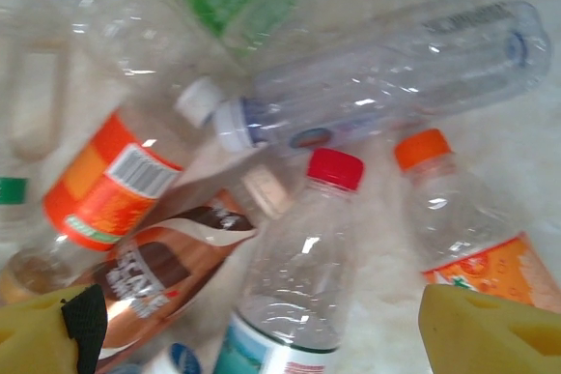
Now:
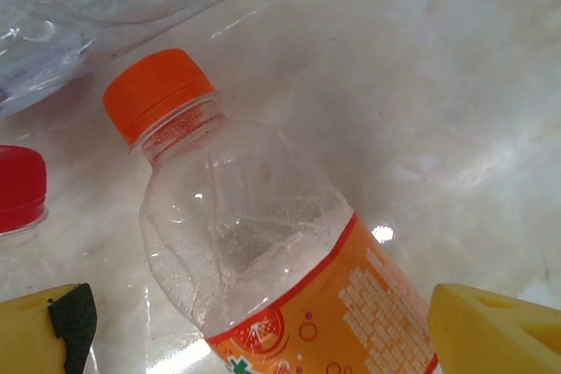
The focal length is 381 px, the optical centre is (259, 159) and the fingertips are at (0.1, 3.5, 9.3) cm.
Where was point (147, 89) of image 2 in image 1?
[420, 147]
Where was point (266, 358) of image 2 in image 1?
[476, 277]
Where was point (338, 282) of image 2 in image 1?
[518, 251]
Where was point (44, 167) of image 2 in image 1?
[362, 167]
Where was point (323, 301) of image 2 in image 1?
[510, 256]
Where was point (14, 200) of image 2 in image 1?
[349, 178]
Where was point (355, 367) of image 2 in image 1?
[524, 294]
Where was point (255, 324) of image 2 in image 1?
[472, 259]
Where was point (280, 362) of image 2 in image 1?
[484, 280]
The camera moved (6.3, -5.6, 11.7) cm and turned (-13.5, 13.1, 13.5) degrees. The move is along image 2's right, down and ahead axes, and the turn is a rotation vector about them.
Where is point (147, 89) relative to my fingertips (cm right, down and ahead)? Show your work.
Same point in image 1: (420, 147)
Lens distortion: small
Corrected for the turn = (420, 147) rotated by (13.5, -13.1, -13.5) degrees = (313, 32)
Parallax in x = 313 - 147 = 166 px
Pixels from centre = 313 - 259 = 54 px
Depth = (focal length * move right - pixels from centre * move ahead) / parallax = (381 * 6.3 - 54 * 11.7) / 166 = (2400.3 - 631.8) / 166 = 1768.5 / 166 = 10.7 cm
Right of the camera = (x - centre x) * depth / focal length = (147 - 259) * 10.7 / 381 = -3.1 cm
Down from the camera = (y - centre y) * depth / focal length = (89 - 159) * 10.7 / 381 = -2.0 cm
Offset = (right, down, depth) - fingertips = (-3.1, -2.0, 10.7) - (0.1, 3.5, 9.3) = (-3.2, -5.5, 1.4) cm
Between the fingers? no
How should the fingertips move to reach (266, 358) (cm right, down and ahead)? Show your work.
Same point in image 1: (476, 277)
Lens distortion: small
Corrected for the turn = (476, 277) rotated by (13.5, -13.1, -13.5) degrees = (377, 140)
Parallax in y = 140 - 358 = -218 px
Pixels from centre = 140 - 159 = -19 px
Depth = (focal length * move down - pixels from centre * move ahead) / parallax = (381 * (-5.6) - (-19) * 11.7) / (-218) = (-2133.6 - (-222.3)) / (-218) = -1911.3 / (-218) = 8.8 cm
Right of the camera = (x - centre x) * depth / focal length = (266 - 259) * 8.8 / 381 = 0.2 cm
Down from the camera = (y - centre y) * depth / focal length = (358 - 159) * 8.8 / 381 = 4.6 cm
Offset = (right, down, depth) - fingertips = (0.2, 4.6, 8.8) - (0.1, 3.5, 9.3) = (0.1, 1.1, -0.5) cm
Between the fingers? yes
